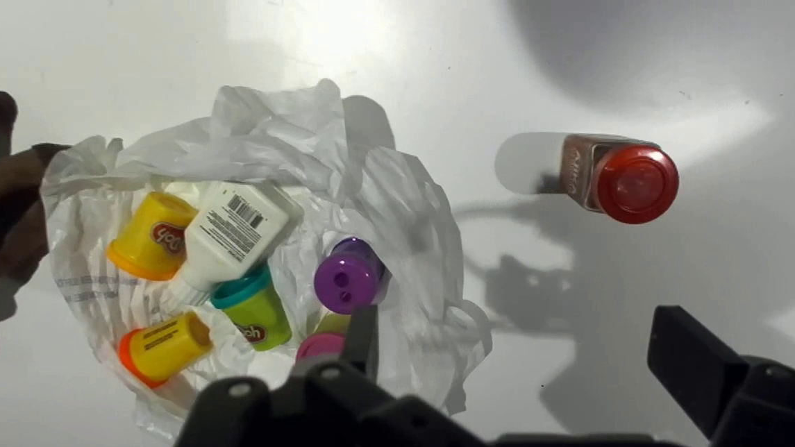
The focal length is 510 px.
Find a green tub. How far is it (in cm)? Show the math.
Pixel: (269, 319)
Edges: (237, 279), (271, 348)
Span in pixels = sqrt((271 - 237)**2 + (348 - 279)**2) = 77 px
Physical span ~ 6.1 cm
Depth = focal length * physical span / span in pixels = 510 * 6.1 / 77 = 40.4 cm
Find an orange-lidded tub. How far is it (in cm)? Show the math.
Pixel: (171, 346)
Edges: (151, 327), (182, 369)
Span in pixels = sqrt((182 - 151)**2 + (369 - 327)**2) = 52 px
Physical span ~ 4.3 cm
Depth = focal length * physical span / span in pixels = 510 * 4.3 / 52 = 42.2 cm
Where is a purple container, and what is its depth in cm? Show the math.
Pixel: (346, 279)
Edges: (325, 257), (374, 299)
Span in pixels = sqrt((374 - 325)**2 + (299 - 257)**2) = 65 px
Physical span ~ 4.6 cm
Depth = focal length * physical span / span in pixels = 510 * 4.6 / 65 = 36.1 cm
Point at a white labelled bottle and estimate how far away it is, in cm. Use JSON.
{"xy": [235, 221], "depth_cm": 37.6}
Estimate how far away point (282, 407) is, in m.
0.110
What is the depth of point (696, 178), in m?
0.384
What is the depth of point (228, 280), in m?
0.406
